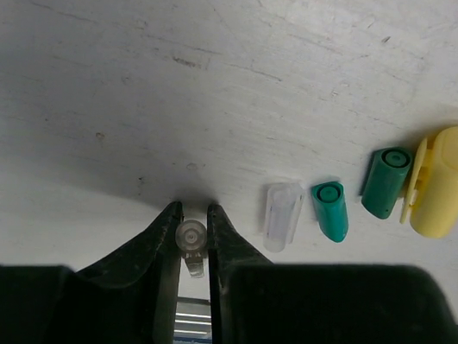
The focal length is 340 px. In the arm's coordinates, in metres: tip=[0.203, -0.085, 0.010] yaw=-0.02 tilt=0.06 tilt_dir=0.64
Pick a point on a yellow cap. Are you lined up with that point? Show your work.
Yellow cap: at (450, 157)
Spot straight below the gripper: (195, 211)
Gap right in the picture ≈ 0.081 m
Gap up in the picture ≈ 0.048 m
Picture right, in the arm's axes = (cos(yaw), sin(yaw)) = (cos(-0.02), sin(-0.02)) = (1.000, -0.020)
Picture up, in the arm's axes = (-sin(yaw), cos(yaw)) = (0.020, 1.000)
Move = gap right × picture right + gap up × picture up = 0.081 × (1.000, -0.020) + 0.048 × (0.020, 1.000) = (0.082, 0.046) m
Target = tip + move = (0.203, -0.085) + (0.082, 0.046) = (0.285, -0.039) m
Length of the move = √(0.082² + 0.046²) = 0.094 m
Lined up (within 0.02 m)? 0.094 ≥ 0.02, so no
